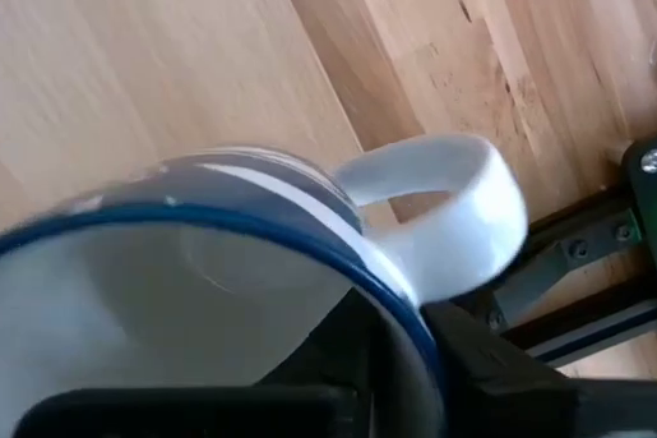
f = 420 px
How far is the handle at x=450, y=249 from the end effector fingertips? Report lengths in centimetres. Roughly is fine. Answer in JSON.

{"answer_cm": 2}

